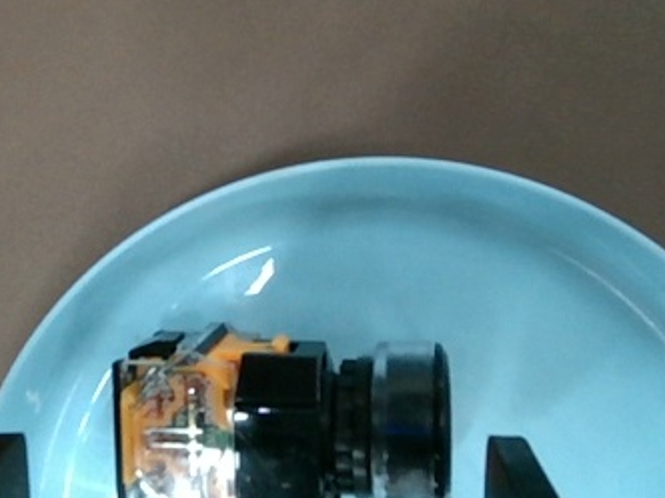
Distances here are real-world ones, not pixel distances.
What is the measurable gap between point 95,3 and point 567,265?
0.120 metres

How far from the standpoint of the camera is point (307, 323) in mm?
170

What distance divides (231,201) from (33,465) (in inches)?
2.94

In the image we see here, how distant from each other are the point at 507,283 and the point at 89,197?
0.317 feet

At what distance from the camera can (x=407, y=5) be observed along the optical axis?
0.171 metres

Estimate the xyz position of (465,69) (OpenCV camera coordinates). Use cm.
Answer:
(3.0, -4.0, 17.2)

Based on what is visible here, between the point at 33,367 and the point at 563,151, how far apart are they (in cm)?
12.6

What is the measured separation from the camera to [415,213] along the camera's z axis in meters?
0.164

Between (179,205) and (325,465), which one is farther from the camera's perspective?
(179,205)

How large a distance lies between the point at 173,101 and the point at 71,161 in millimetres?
28

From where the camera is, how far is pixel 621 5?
16.9cm

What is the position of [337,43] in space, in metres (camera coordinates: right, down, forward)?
(0.001, -0.047, 0.172)

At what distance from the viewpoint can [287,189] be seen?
0.526ft

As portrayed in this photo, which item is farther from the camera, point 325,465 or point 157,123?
point 157,123

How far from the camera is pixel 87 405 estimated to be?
0.172 m

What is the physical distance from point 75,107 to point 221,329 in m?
0.062

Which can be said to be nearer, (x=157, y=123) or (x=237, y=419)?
(x=237, y=419)

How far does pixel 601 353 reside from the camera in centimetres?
16.8

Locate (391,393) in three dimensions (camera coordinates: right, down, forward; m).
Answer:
(0.011, 0.027, 0.153)

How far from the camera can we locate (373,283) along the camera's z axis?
0.169 m

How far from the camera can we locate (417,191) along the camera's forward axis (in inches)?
6.35
